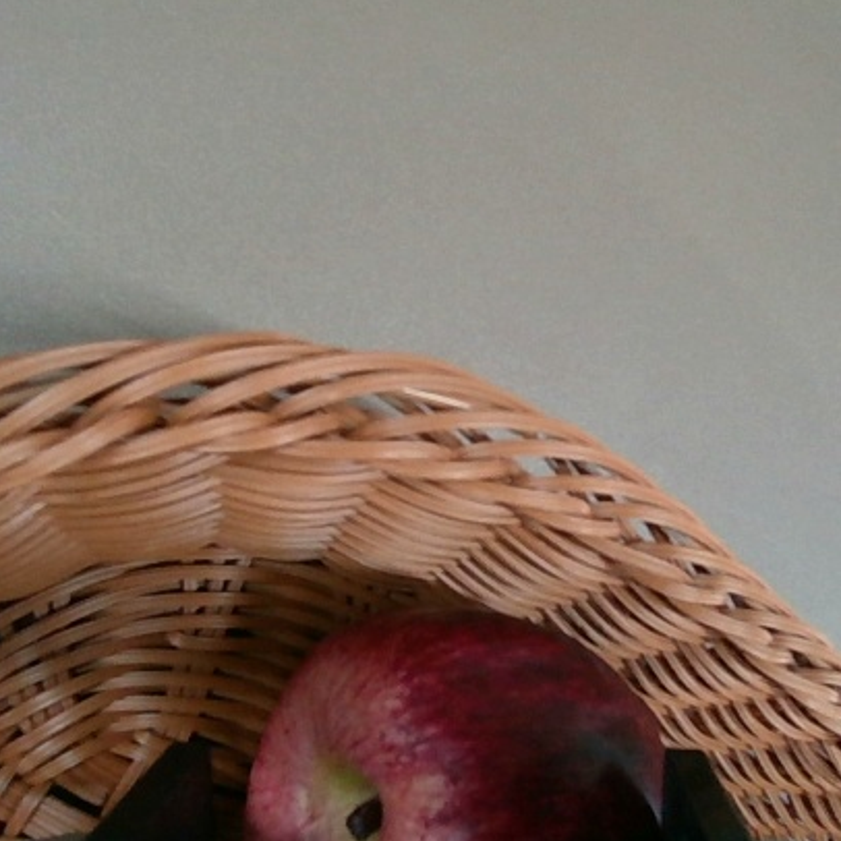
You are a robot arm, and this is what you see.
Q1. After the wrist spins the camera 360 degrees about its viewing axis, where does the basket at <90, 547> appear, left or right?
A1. left

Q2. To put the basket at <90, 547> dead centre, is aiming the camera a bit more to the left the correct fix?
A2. yes

